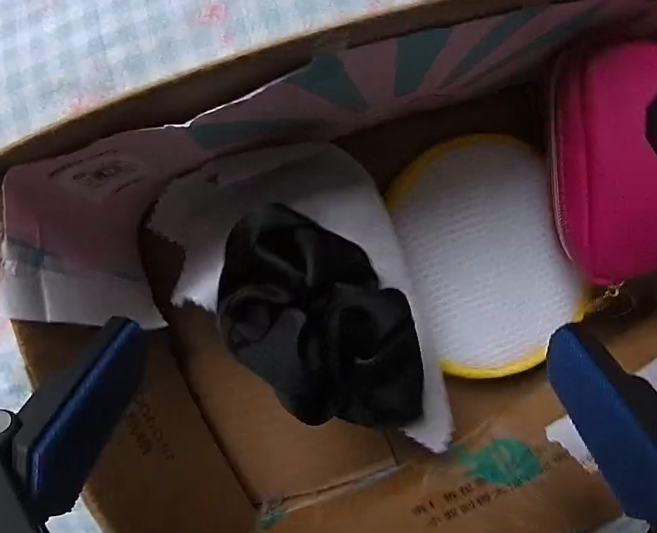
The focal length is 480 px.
Check whether point 249,493 lies at a greater depth than point 607,34. Reply YES or NO. YES
What's the z-distance of point 428,453 from the camera (millimetres)? A rough figure will do. 202 millimetres
how far point 249,493 from point 607,34
Measure in millimetres. A rough figure will do. 262 millimetres
how far point 353,170 from point 428,453
Measure in millimetres. A rough figure will do. 130 millimetres
Would you say point 538,476 lies more than 82 millimetres from where the camera is? Reply YES or NO. YES
Find the distance between point 292,531 and the camera. Measure in millimetres. A rough figure will do. 182 millimetres
